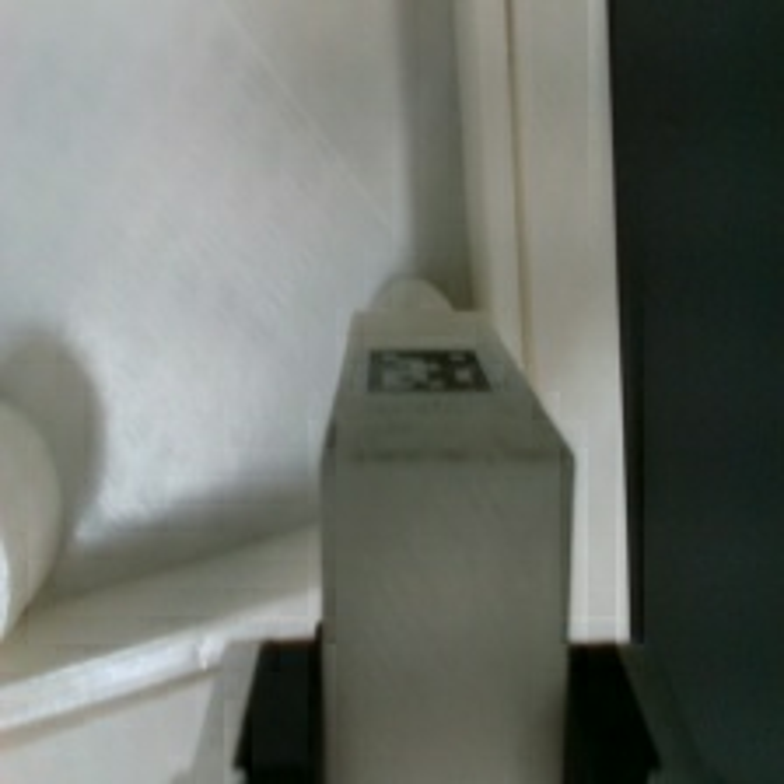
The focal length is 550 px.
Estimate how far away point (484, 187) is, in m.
0.125
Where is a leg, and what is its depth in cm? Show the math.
Location: (432, 491)
Edge pixels: (323, 532), (568, 532)
Span in the image = 568 - 323 = 245 px
Actual span ≈ 2.9 cm
Distance = focal length * actual span / span in the image = 550 * 2.9 / 245 = 6.5 cm
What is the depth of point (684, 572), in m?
0.171
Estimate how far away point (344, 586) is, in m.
0.065
